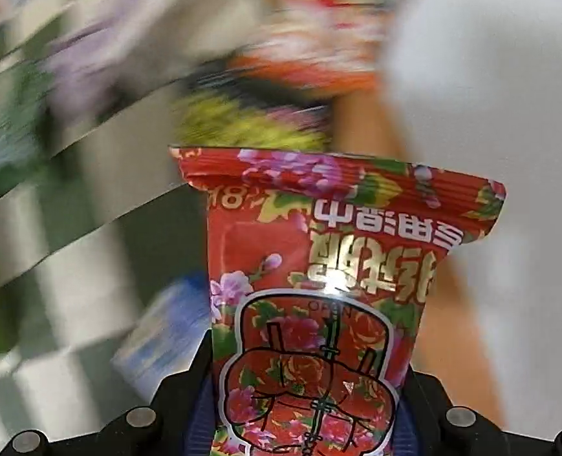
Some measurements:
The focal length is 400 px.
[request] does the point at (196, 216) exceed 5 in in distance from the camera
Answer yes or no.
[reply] Yes
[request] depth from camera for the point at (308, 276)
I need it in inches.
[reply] Roughly 3.4 in from the viewpoint.
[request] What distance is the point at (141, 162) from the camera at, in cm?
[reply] It's roughly 21.3 cm from the lens.
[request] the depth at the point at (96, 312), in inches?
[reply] It's roughly 8.6 in from the lens.
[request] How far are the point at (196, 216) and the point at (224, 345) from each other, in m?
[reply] Just about 0.120 m.
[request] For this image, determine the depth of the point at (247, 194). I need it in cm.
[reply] Depth: 8.7 cm.
